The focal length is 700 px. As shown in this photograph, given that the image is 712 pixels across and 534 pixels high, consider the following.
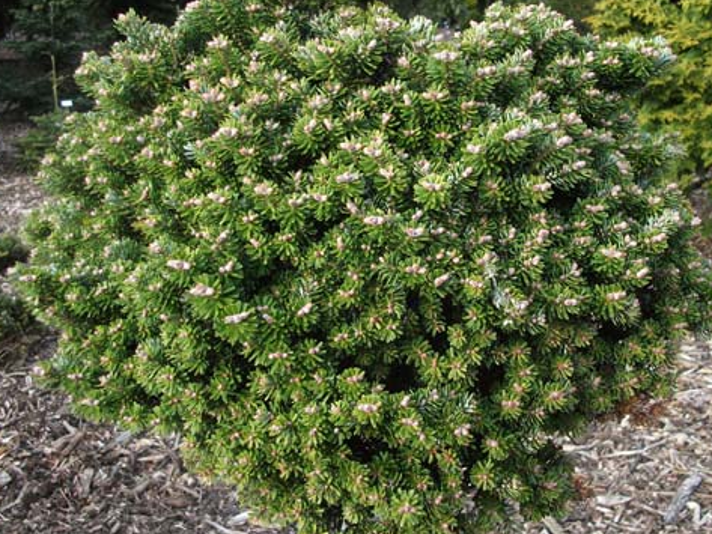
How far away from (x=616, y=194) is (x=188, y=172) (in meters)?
1.10

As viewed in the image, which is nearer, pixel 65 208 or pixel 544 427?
pixel 544 427

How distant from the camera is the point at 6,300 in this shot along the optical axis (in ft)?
14.8

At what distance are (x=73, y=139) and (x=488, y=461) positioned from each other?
182cm

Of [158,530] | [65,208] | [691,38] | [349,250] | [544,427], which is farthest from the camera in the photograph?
[691,38]

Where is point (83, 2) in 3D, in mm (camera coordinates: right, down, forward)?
(-3517, -3423, 9058)

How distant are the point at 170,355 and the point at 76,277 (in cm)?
47

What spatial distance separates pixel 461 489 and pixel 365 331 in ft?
1.75

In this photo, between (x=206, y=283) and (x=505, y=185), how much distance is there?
746mm

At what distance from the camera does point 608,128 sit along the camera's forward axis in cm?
207

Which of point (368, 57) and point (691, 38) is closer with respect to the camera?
point (368, 57)

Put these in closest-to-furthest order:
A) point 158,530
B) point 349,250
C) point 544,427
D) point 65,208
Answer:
point 349,250 → point 544,427 → point 65,208 → point 158,530

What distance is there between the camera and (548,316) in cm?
173

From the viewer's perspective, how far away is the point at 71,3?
29.2 feet

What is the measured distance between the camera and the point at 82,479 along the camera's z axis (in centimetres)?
359

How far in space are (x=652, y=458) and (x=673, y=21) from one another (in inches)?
144

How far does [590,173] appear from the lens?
177cm

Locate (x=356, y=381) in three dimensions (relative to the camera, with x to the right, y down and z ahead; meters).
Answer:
(0.00, 0.27, 1.68)

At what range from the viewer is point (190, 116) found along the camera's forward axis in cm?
187

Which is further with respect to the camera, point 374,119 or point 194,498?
point 194,498

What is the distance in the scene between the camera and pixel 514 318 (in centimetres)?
163

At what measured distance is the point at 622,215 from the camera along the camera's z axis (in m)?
1.82

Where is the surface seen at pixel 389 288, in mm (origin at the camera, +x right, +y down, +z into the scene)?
(79, 50, 1673)
